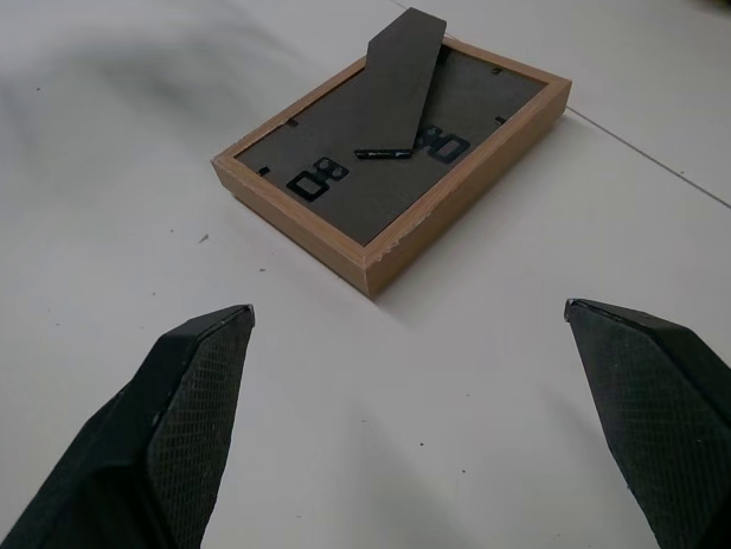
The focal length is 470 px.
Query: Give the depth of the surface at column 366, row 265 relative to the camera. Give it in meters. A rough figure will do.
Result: Somewhere near 0.19 meters.
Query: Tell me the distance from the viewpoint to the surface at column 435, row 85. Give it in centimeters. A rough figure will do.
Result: 26 centimeters.
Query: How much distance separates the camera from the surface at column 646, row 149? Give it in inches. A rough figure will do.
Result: Its depth is about 10 inches.
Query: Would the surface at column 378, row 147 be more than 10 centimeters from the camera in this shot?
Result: yes
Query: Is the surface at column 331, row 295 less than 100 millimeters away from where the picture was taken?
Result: no
